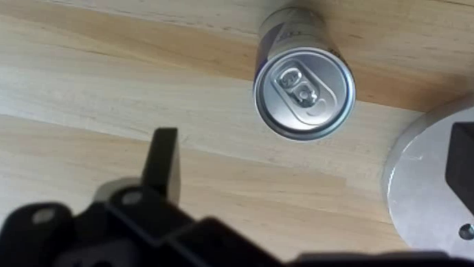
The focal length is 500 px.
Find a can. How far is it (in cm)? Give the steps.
Pixel: (304, 82)
Opposite edges: (254, 99), (339, 53)
Size in the image = sqrt((339 - 254)^2 + (99 - 53)^2) = 97 px
True size ≈ 5.2 cm
Distance from the camera = focal length * true size / size in the image = 500 * 5.2 / 97 = 26.8 cm
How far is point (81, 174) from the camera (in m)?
0.448
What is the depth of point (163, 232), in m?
0.101
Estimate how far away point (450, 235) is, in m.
0.403
